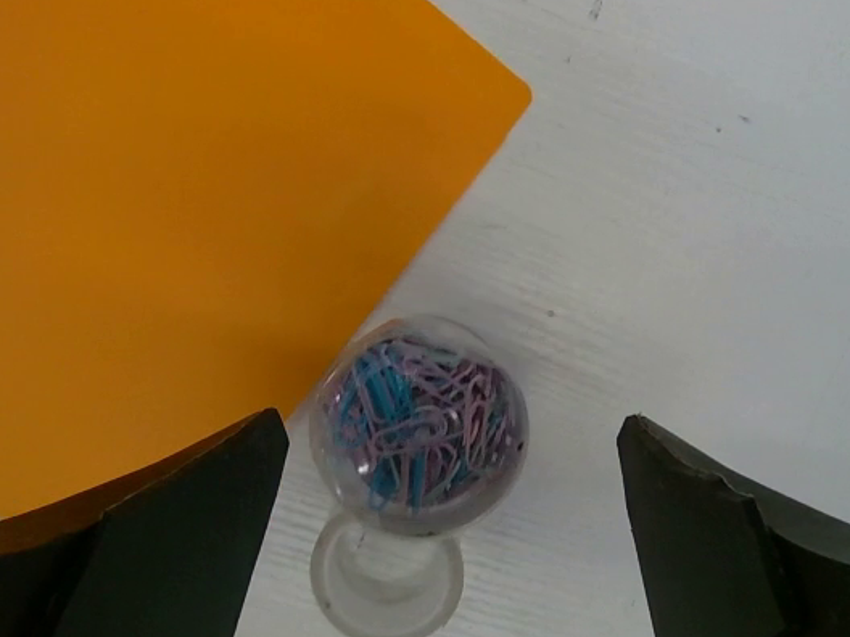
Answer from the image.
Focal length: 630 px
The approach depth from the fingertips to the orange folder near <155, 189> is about 8 cm.
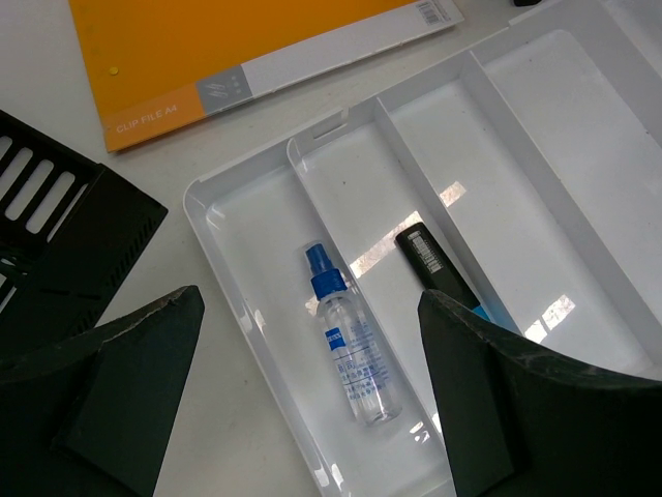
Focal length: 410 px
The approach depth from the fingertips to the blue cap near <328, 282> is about 8 cm.
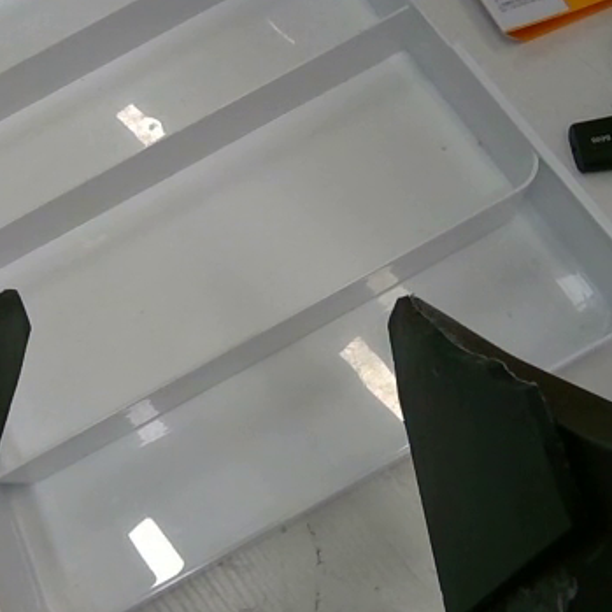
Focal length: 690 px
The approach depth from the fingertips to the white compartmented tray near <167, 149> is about 15 cm.
